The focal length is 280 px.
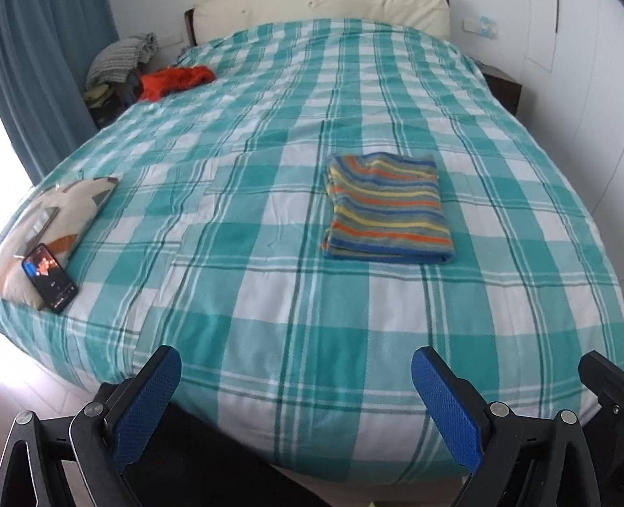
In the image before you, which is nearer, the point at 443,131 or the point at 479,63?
the point at 443,131

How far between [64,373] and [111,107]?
206.3 centimetres

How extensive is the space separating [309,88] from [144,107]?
0.829 meters

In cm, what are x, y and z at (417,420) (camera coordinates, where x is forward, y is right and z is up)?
(26.4, 12.1, -18.4)

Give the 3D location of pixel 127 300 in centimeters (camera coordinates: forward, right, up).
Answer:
(37.4, -28.6, -7.1)

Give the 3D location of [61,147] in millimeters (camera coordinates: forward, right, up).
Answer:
(1193, -1567, 710)

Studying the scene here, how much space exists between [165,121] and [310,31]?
99.0 centimetres

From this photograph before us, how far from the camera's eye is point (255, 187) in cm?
51.7

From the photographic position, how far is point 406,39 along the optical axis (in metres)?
1.158

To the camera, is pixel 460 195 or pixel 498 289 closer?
pixel 498 289

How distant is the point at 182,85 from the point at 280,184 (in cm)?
109.7

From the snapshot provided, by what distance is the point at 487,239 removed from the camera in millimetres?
401

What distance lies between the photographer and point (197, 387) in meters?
0.304

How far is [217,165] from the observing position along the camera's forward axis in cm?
57.2

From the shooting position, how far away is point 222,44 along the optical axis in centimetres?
137.6

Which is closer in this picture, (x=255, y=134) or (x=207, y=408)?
(x=207, y=408)

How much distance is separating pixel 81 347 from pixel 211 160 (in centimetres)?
46.3

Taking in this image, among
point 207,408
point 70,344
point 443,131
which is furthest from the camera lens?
point 443,131

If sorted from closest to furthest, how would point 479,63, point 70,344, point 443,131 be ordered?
1. point 70,344
2. point 443,131
3. point 479,63

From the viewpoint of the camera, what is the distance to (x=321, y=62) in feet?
3.728

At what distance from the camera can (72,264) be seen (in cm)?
43.9

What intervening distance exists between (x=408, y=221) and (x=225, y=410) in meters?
0.368

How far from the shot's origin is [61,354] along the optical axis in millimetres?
347
